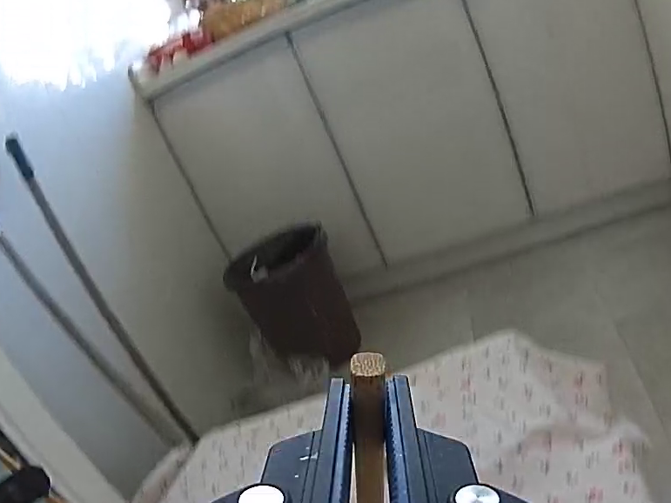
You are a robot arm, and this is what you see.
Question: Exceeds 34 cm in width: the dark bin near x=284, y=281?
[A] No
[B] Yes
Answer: A

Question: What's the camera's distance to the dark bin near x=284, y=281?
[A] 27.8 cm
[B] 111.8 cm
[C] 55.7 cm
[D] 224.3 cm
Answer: B

